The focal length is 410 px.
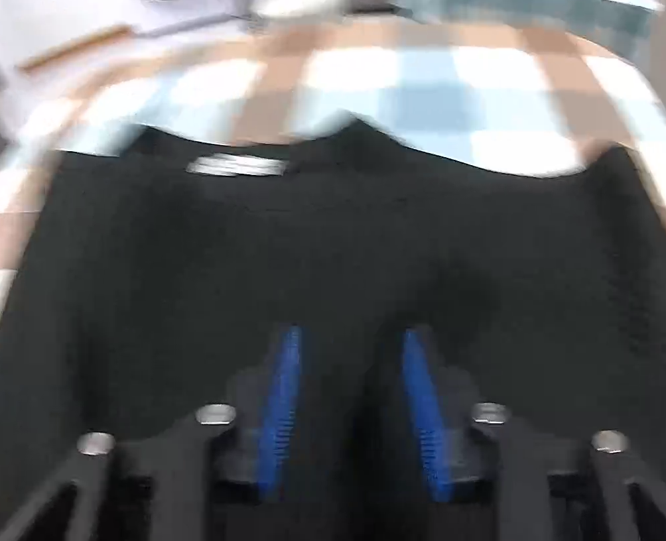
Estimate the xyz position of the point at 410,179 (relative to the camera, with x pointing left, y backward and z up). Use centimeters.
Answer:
(-4.0, -20.5, 4.7)

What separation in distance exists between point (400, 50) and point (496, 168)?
164mm

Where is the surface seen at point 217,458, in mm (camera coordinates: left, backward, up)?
(23, -72, -37)

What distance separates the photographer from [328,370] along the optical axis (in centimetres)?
15.9

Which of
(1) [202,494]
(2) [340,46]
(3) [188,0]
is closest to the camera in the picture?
(1) [202,494]

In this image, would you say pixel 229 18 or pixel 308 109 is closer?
pixel 308 109

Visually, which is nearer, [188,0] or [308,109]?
[308,109]

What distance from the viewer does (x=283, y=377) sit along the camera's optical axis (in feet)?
0.321

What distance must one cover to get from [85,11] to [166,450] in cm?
236.9

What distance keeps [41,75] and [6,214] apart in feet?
7.469

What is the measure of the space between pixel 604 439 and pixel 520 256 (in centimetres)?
11.3

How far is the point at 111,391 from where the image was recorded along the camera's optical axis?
0.550ft

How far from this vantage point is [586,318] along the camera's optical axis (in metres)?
0.142

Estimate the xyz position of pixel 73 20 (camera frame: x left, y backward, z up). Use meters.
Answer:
(1.436, -1.567, 1.314)

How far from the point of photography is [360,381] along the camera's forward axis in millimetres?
155

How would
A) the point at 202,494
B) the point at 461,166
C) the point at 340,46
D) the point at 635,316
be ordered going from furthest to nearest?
the point at 340,46 → the point at 461,166 → the point at 635,316 → the point at 202,494

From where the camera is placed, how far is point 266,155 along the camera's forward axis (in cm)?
24.7

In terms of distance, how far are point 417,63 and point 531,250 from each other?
0.207 m

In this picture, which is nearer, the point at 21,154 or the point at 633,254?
the point at 633,254

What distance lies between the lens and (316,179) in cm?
22.1

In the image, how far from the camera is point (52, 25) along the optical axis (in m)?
1.583

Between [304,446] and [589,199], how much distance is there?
17.0 cm

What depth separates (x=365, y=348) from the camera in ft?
0.529
